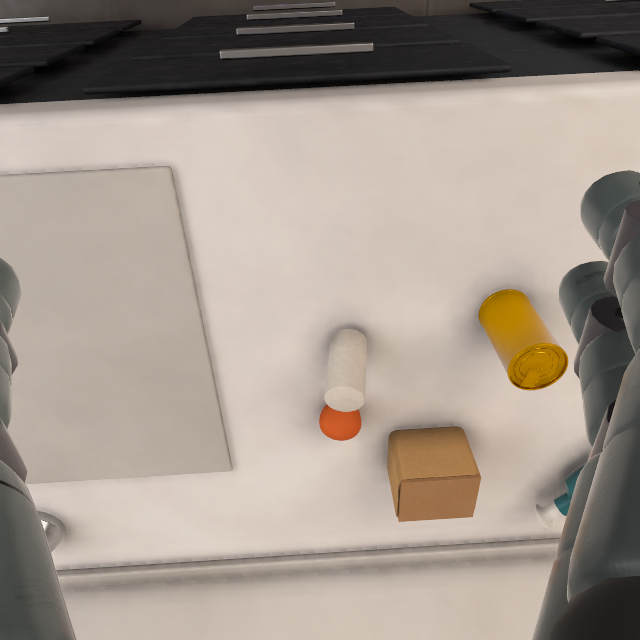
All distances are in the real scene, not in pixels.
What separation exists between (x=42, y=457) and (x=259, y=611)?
1.287 ft

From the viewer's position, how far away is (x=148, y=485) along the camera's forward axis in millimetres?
731

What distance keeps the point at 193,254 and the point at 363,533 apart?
0.526 metres

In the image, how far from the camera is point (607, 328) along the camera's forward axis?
0.354 ft

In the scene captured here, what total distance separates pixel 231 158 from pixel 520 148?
0.266 m

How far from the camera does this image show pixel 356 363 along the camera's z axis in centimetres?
55.3

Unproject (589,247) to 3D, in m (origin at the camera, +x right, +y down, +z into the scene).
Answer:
(0.280, -0.075, 0.549)

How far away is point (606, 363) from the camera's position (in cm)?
10.1

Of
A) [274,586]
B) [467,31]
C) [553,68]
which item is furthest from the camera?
[467,31]

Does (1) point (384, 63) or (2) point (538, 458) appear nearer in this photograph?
(1) point (384, 63)

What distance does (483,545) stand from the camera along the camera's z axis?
0.839 m

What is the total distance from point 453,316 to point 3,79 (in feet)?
1.876

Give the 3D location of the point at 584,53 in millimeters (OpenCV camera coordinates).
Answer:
(350, -353, 699)

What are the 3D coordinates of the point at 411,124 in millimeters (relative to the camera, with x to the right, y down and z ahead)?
(81, -174, 470)

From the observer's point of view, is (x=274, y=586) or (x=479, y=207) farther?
(x=274, y=586)

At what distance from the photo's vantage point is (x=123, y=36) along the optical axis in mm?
1079

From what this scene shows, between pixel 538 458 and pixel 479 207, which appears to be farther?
pixel 538 458

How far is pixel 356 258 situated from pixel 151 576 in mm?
628

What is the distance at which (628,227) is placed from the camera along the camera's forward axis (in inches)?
3.87

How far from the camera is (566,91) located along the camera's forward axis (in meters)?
0.462

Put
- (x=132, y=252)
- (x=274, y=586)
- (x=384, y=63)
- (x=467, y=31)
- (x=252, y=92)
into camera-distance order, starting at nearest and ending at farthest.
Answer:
1. (x=252, y=92)
2. (x=132, y=252)
3. (x=384, y=63)
4. (x=274, y=586)
5. (x=467, y=31)

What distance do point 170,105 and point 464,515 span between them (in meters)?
0.569

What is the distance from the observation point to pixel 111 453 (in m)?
0.685
